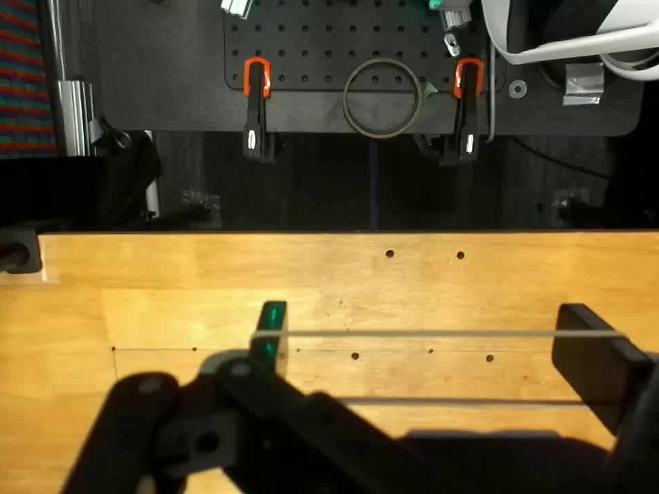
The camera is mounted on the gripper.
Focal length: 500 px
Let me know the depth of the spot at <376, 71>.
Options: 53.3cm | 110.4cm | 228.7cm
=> 53.3cm
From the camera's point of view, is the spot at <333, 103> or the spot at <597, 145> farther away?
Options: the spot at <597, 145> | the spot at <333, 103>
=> the spot at <597, 145>
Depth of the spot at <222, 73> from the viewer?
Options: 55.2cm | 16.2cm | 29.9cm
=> 55.2cm
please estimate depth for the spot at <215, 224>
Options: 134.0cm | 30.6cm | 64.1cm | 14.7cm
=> 134.0cm
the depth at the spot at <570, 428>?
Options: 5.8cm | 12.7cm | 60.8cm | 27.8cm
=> 60.8cm
